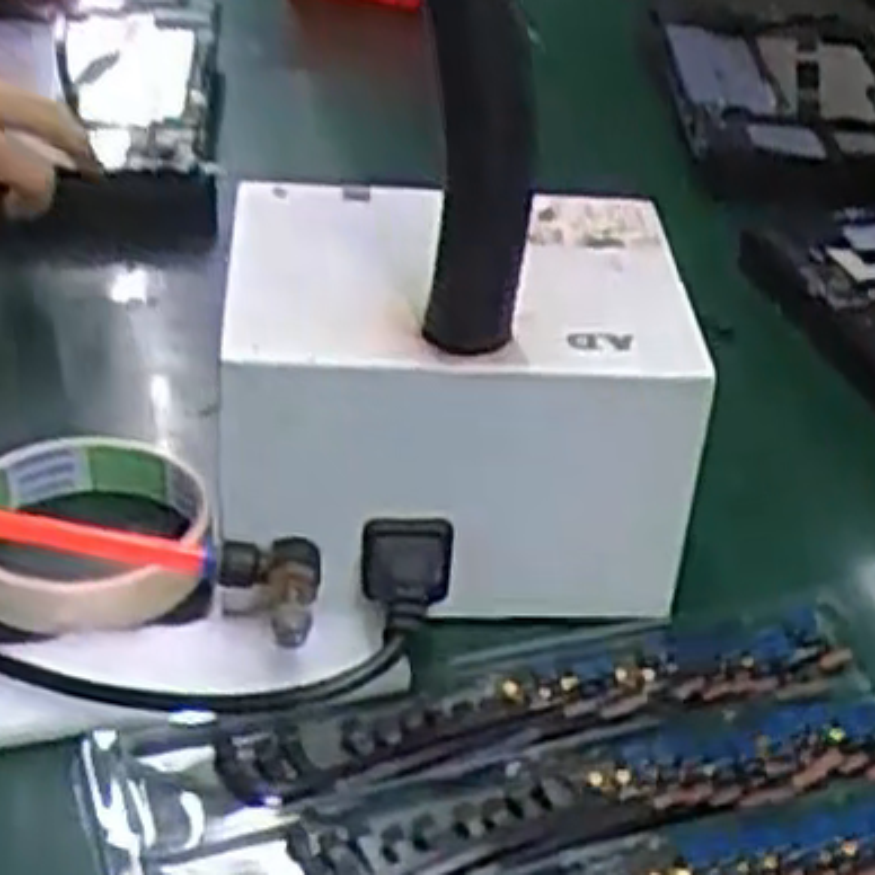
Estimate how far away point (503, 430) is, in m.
0.495
